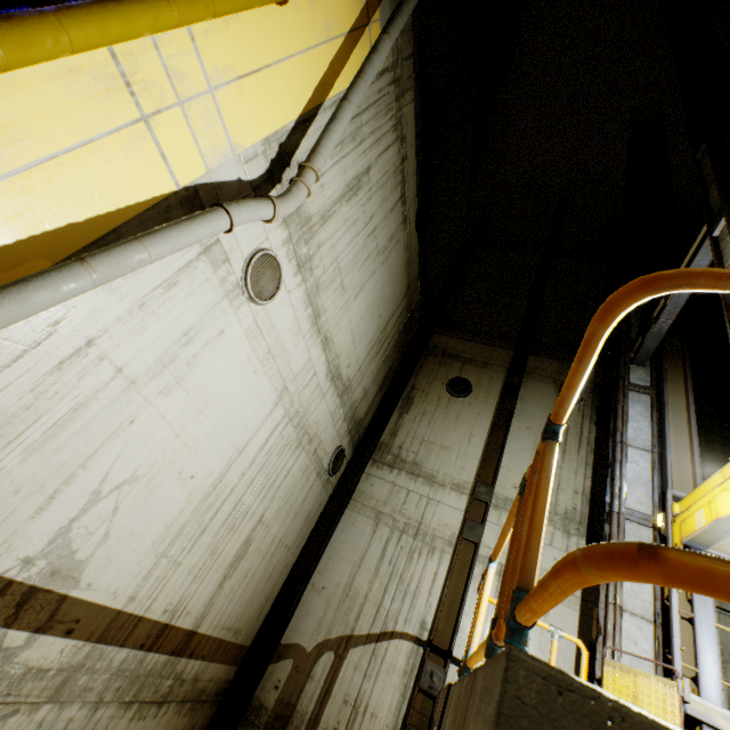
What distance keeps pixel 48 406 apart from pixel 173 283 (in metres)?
1.69

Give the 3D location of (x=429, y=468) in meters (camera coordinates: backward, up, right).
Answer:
(-10.18, -2.88, 1.80)

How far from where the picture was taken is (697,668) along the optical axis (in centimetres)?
473

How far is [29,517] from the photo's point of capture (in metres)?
3.37

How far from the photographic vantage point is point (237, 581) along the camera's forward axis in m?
6.77

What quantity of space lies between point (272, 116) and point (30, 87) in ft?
9.04

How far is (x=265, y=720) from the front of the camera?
7145 millimetres

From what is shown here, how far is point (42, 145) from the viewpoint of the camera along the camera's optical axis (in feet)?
9.29

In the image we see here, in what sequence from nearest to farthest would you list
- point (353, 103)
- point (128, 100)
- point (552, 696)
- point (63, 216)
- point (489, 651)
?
point (552, 696) < point (489, 651) < point (63, 216) < point (128, 100) < point (353, 103)

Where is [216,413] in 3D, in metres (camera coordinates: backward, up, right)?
(-5.22, -0.69, -2.13)

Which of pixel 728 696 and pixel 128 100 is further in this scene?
pixel 728 696

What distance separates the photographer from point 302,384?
7164 millimetres

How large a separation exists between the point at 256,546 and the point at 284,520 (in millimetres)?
886

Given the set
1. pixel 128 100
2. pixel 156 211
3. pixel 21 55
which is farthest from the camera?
pixel 156 211

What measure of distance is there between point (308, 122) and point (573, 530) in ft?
33.0

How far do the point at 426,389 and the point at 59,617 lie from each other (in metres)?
9.87

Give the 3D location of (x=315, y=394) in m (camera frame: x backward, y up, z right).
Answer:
(-7.71, -0.61, -1.05)

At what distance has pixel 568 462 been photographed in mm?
9766

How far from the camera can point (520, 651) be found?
54 cm

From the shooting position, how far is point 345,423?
9523 millimetres

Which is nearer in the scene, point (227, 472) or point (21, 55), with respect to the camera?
point (21, 55)

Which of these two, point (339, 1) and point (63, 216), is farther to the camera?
point (339, 1)

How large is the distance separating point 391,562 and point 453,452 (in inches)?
133
